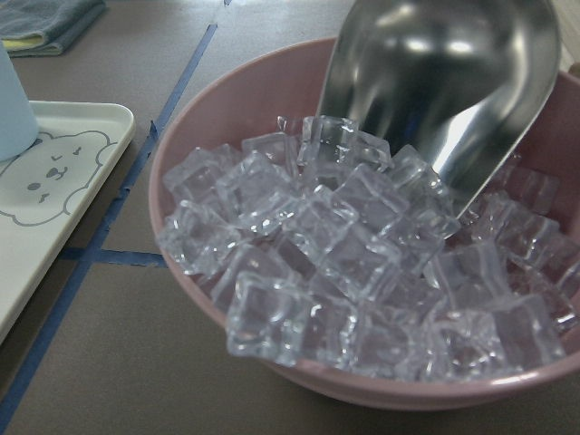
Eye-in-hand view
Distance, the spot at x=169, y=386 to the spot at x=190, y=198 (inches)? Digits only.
3.8
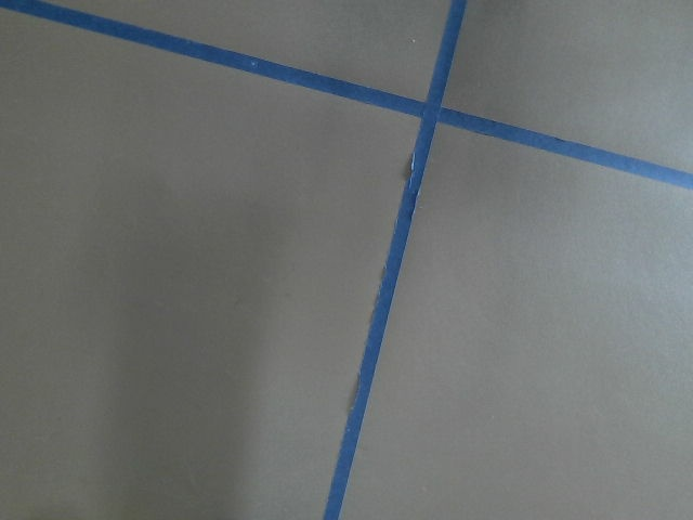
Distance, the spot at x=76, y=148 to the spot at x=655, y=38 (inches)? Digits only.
15.2
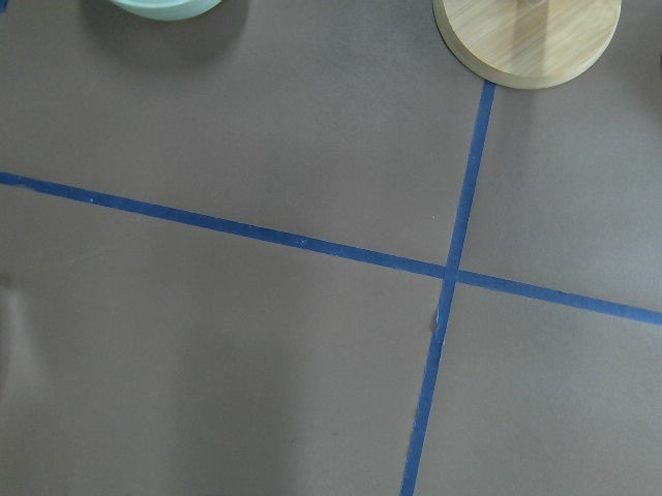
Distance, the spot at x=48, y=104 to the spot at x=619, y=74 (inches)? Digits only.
18.1
